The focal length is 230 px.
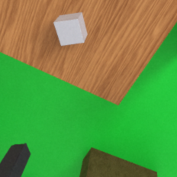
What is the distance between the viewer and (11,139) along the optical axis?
1.547m

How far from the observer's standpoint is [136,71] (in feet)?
1.376

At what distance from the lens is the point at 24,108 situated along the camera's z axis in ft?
4.521

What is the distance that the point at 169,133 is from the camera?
1.333m

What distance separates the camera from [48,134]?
1476 millimetres

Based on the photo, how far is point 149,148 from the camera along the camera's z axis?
56.11 inches

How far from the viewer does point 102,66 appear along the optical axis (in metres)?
0.426
